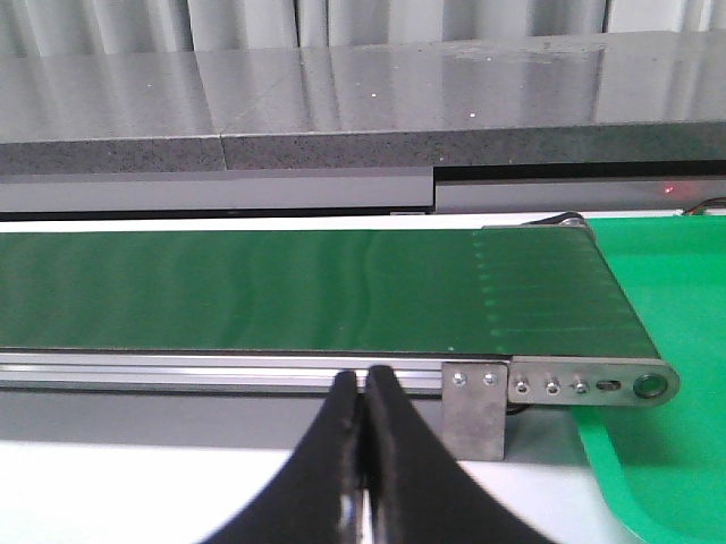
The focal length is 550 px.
what is distance of point [641, 487] to the camera
Tell me briefly. -> I'd estimate 288 mm.
what is distance of point [58, 264] to the camera
Tell me briefly. -> I'd estimate 404 mm.
what is distance of point [410, 313] to the camera
Tell me briefly. -> I'd estimate 323 mm.
